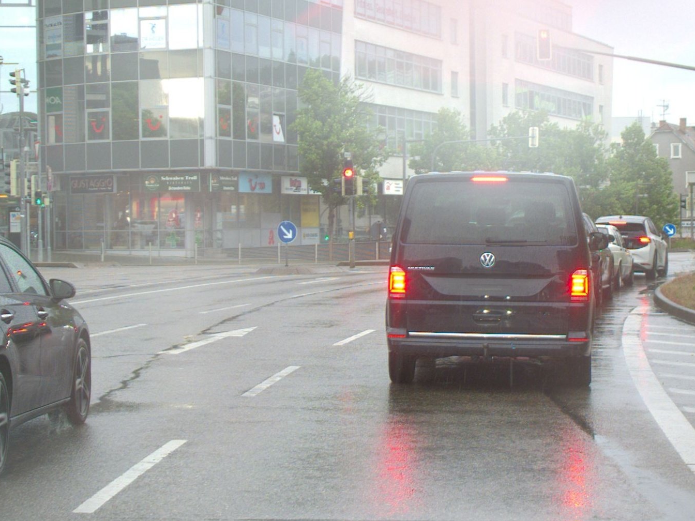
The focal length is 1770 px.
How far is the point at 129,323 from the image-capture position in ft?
78.8

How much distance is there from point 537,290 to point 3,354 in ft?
23.1

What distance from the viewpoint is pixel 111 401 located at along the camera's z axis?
14.6 m

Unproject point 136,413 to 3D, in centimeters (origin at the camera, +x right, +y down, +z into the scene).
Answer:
(-161, 116, 1350)

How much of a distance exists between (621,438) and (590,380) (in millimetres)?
2837

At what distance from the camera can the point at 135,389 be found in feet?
51.1

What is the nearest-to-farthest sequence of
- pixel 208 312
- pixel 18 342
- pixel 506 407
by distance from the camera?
pixel 18 342 < pixel 506 407 < pixel 208 312

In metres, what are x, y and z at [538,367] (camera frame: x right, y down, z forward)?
(1.65, 0.92, 15.40)

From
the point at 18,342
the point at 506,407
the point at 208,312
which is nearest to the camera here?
the point at 18,342

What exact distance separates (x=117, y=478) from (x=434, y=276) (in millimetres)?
5873

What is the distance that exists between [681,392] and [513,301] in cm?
173

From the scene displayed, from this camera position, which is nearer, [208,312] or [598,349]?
[598,349]

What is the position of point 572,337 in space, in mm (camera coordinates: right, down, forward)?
(1951, 666, 15402)

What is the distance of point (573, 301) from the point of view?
15350 mm

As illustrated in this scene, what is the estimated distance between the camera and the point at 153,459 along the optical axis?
1095 centimetres

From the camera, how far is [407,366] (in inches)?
617

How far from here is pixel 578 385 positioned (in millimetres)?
15404

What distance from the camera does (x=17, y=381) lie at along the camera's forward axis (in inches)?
367

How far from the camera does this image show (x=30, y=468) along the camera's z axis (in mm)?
10320

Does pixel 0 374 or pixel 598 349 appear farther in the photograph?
pixel 598 349

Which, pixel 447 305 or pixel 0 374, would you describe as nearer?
pixel 0 374

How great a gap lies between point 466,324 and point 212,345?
18.5 feet

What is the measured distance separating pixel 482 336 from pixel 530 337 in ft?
1.36
